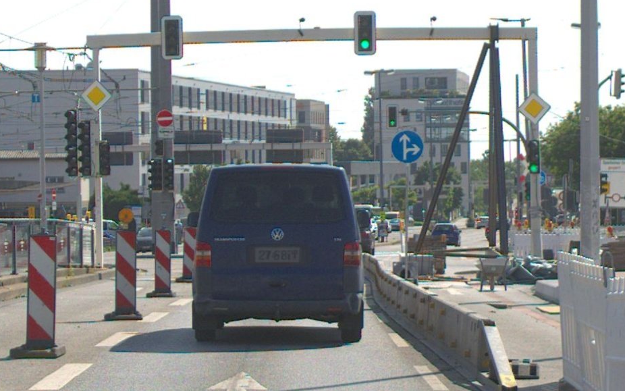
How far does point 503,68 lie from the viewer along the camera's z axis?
185 ft

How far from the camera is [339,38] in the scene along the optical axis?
5641 cm

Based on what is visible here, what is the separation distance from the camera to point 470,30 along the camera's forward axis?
56.3 meters

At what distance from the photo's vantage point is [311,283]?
79.4 feet

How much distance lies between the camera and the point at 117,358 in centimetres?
2224

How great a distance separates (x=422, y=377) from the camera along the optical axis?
1998cm

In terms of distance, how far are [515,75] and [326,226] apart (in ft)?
105

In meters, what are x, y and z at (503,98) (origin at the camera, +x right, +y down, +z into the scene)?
(4.62, -2.35, 56.25)

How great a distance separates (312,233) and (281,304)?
808mm

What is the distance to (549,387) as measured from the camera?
749 inches

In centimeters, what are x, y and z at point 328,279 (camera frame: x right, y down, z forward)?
(17, 88, 2424)

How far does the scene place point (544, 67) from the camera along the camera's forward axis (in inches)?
2203

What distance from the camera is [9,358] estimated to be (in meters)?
22.2

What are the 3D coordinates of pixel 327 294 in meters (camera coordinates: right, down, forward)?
(0.15, 1.03, 24.25)

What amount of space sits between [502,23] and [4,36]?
20.5 metres
